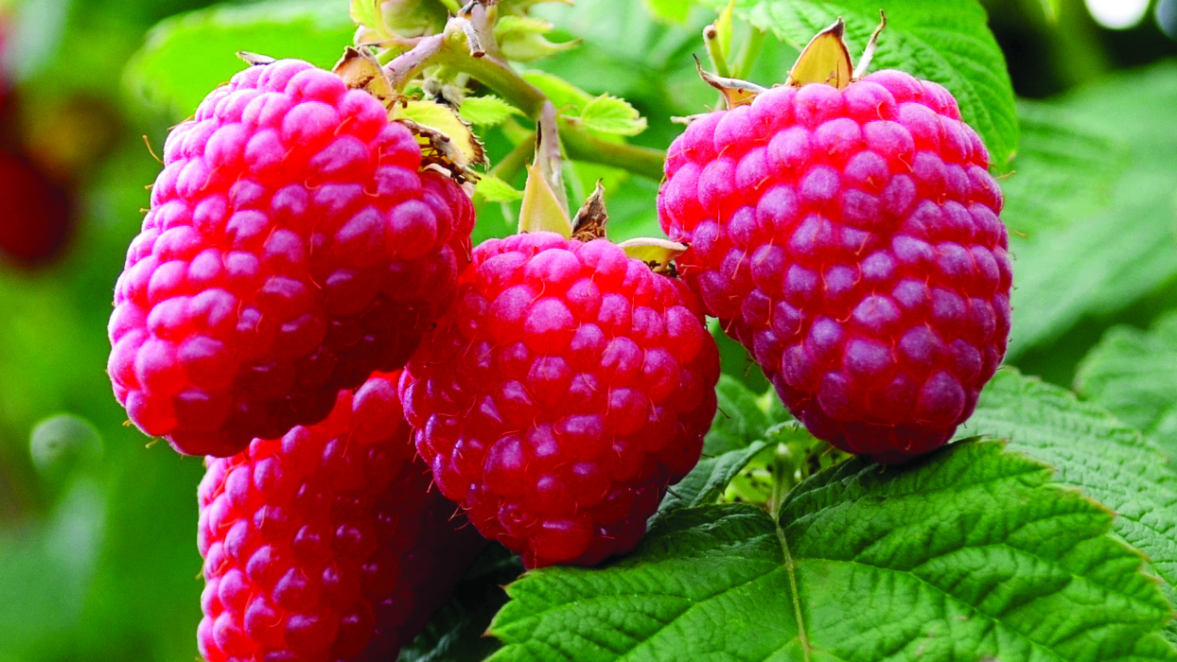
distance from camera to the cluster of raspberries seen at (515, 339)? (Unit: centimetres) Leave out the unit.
13.7
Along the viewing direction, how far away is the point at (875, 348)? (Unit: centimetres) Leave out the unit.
13.4
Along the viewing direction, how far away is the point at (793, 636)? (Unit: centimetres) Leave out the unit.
13.6
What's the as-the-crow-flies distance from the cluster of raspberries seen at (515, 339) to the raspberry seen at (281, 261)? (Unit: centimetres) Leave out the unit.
1.5
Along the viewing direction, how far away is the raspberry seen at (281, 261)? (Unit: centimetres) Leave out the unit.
13.5
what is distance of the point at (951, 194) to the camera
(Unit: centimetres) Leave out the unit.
13.8
